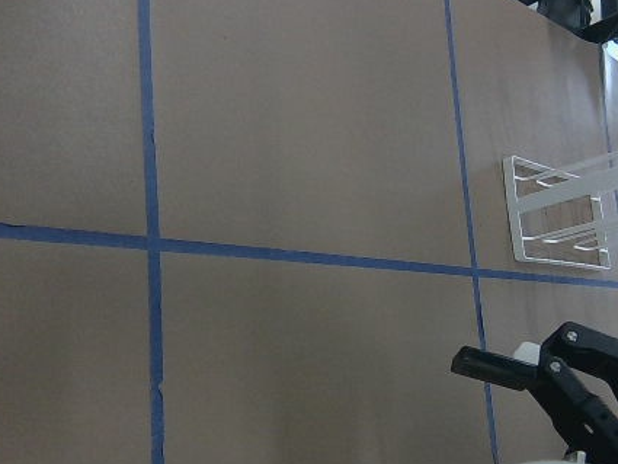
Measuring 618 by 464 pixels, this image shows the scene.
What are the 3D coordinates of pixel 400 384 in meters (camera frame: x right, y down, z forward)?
(0.088, 0.146, 0.637)

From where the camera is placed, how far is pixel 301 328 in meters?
0.57

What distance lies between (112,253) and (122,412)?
109 mm

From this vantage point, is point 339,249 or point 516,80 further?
point 516,80

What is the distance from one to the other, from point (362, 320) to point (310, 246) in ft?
0.29

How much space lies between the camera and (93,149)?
48.9cm

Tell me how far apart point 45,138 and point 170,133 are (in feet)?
0.32

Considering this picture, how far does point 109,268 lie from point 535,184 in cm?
60.2

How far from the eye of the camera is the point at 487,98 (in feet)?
2.78

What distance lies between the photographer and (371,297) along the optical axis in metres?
0.64

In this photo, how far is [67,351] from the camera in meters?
0.45

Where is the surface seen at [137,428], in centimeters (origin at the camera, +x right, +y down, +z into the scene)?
(-11.7, 13.4, 46.3)

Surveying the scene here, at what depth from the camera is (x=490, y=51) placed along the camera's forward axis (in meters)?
0.88

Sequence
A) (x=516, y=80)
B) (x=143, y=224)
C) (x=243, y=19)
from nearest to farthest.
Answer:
(x=143, y=224)
(x=243, y=19)
(x=516, y=80)

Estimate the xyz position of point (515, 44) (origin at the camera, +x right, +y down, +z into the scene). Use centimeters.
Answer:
(28.3, -25.7, 92.5)

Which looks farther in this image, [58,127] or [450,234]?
[450,234]

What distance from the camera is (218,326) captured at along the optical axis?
0.52 metres

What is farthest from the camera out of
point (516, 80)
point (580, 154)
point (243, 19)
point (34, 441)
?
point (580, 154)

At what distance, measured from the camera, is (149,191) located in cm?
51.0

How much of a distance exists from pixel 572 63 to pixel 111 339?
85.2 cm

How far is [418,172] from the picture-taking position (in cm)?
72.5

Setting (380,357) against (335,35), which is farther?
(335,35)

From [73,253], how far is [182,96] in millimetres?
159
